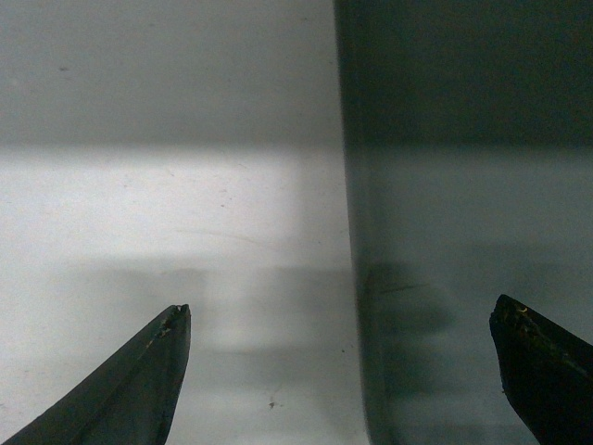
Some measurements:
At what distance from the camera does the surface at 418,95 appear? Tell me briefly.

The estimated depth of the surface at 418,95 from the camera is 5.3 inches.

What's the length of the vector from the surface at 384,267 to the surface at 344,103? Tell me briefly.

Measured in 3D, the distance from the surface at 384,267 to the surface at 344,103 is 2.4 inches.

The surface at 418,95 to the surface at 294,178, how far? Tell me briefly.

The Euclidean distance from the surface at 418,95 to the surface at 294,178 measures 2.1 inches.

